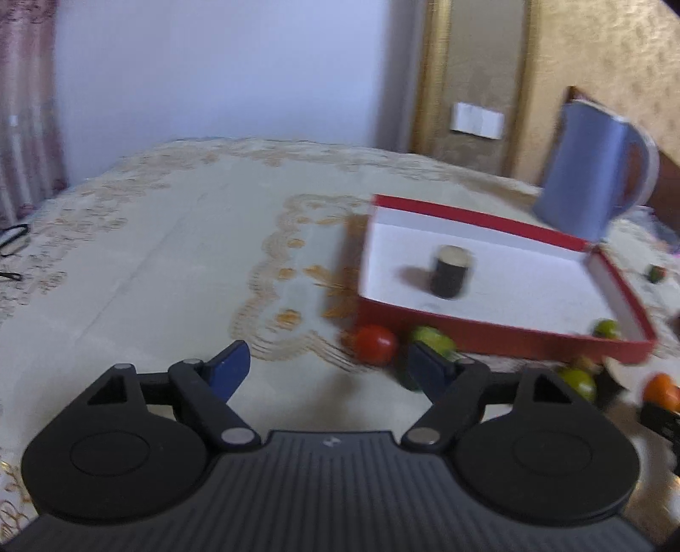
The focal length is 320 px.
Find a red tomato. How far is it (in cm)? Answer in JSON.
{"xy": [375, 344], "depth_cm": 19.1}
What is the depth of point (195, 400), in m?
0.070
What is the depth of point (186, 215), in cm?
34.6
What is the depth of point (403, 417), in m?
0.167
